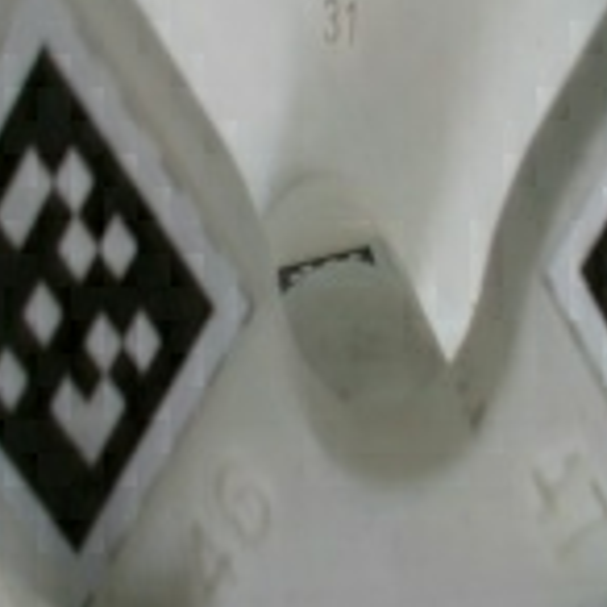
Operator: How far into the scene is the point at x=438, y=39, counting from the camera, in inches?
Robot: The camera is 6.6 inches from the point at x=438, y=39.
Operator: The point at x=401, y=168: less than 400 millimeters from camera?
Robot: Yes.
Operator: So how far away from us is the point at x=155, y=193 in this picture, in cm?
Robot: 5.9 centimeters or so.
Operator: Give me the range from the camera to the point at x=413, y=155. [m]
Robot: It's 0.173 meters away.
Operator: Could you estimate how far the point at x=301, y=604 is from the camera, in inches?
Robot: The point at x=301, y=604 sits about 2.7 inches away.
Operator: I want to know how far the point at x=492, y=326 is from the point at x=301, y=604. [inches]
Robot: The distance is about 1.0 inches.
